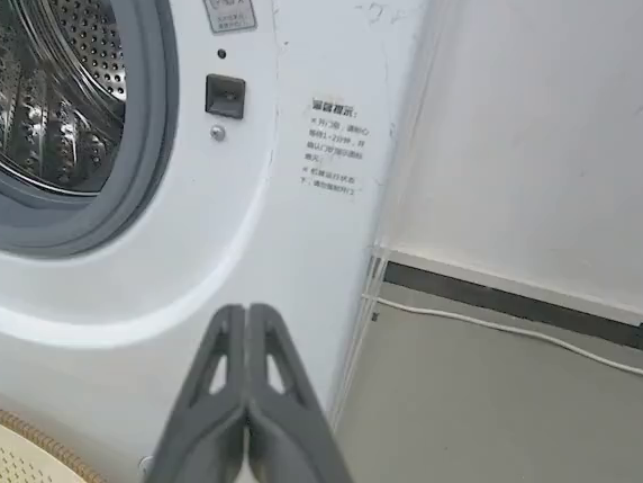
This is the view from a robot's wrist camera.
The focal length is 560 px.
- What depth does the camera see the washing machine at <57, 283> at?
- Roughly 0.440 m.
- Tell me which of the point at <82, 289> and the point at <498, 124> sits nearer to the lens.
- The point at <82, 289>.
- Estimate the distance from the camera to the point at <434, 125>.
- Roughly 0.806 m.
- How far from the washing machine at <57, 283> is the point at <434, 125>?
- Roughly 0.551 m.
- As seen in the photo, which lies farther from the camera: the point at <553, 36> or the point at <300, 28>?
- The point at <553, 36>.
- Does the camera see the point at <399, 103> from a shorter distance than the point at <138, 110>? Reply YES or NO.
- YES.
